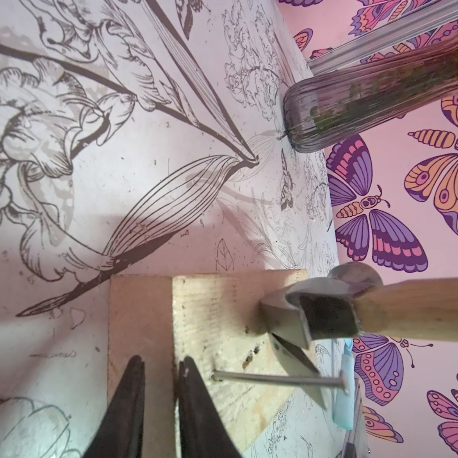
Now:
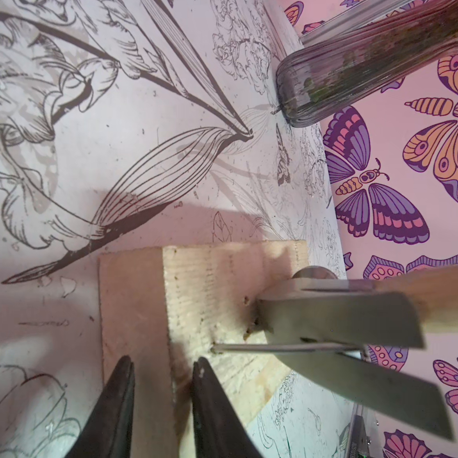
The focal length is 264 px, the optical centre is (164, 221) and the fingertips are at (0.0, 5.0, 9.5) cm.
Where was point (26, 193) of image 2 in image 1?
[43, 227]
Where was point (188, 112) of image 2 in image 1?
[198, 141]
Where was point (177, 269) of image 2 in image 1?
[184, 298]
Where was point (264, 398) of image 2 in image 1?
[260, 427]
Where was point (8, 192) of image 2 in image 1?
[27, 226]
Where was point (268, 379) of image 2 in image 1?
[264, 408]
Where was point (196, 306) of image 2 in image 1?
[200, 334]
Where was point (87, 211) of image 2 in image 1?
[99, 242]
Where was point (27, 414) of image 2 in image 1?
[32, 446]
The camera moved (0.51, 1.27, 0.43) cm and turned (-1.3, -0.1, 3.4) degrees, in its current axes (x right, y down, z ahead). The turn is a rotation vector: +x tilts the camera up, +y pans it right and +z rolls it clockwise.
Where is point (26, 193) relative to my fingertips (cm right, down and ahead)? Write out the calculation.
Same point in image 1: (43, 227)
Lens distortion: small
With the camera's turn undone = (43, 227) rotated by (1.3, 0.1, -3.4) degrees = (44, 228)
Parallax in y = 228 - 193 = 35 px
Pixels from centre = 228 - 221 = 7 px
Depth = (focal length × move down - pixels from centre × move ahead) / parallax = (264 × 1.27 - 7 × 0.43) / 35 = (335.28 - 3.01) / 35 = 332.27 / 35 = 9.5 cm
Right of the camera = (x - centre x) × depth / focal length = (26 - 164) × 9.5 / 264 = -5.0 cm
Down from the camera = (y - centre y) × depth / focal length = (193 - 221) × 9.5 / 264 = -1.0 cm
Offset = (right, down, depth) - fingertips = (-5.0, -1.0, 9.5) - (0.0, 5.0, 9.5) = (-5.0, -6.0, 0.0) cm
If I closed now, would that point be between the fingertips? no
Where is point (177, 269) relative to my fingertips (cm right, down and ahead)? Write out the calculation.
Same point in image 1: (184, 298)
Lens distortion: small, but non-square pixels can throw off triangulation
Estimated depth ≈ 9.9 cm
Right of the camera = (x - centre x) × depth / focal length = (177 - 164) × 9.9 / 264 = 0.5 cm
Down from the camera = (y - centre y) × depth / focal length = (269 - 221) × 9.9 / 264 = 1.8 cm
Offset = (right, down, depth) - fingertips = (0.5, 1.8, 9.9) - (0.0, 5.0, 9.5) = (0.5, -3.2, 0.4) cm
If I closed now, would that point be between the fingertips? no
